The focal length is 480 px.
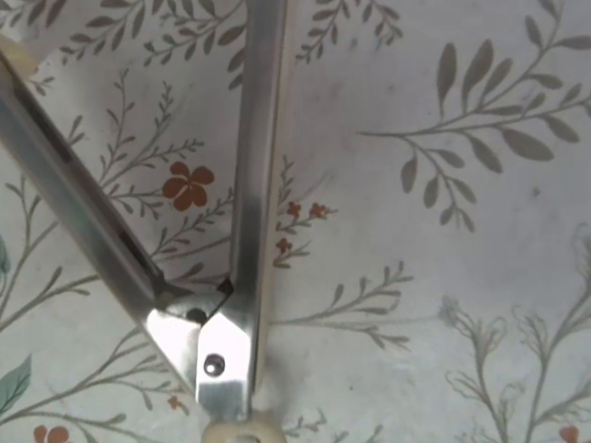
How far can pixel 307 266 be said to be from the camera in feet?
0.463

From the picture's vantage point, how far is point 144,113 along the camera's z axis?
0.136 metres

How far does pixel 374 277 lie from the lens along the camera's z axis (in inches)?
5.61

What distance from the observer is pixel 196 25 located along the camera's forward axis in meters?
0.135

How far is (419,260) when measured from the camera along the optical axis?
5.62 inches

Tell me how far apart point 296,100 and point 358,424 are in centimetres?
9.0

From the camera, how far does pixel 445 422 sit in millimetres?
146

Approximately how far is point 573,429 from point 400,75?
4.07 inches

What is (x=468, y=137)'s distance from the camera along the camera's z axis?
14.1 cm

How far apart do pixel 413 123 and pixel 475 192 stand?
0.96 inches

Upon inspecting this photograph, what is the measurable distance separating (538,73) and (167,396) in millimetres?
135

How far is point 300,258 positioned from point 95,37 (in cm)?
8.7

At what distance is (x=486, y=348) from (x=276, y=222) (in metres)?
0.067

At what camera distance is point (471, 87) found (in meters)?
0.141

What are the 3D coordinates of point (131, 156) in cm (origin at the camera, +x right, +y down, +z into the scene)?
(-5.0, -1.8, 13.6)

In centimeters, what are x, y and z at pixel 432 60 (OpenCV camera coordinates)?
(3.6, -4.2, 14.0)

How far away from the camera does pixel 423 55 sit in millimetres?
139

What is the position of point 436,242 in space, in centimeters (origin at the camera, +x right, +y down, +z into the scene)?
(3.8, 0.5, 14.3)
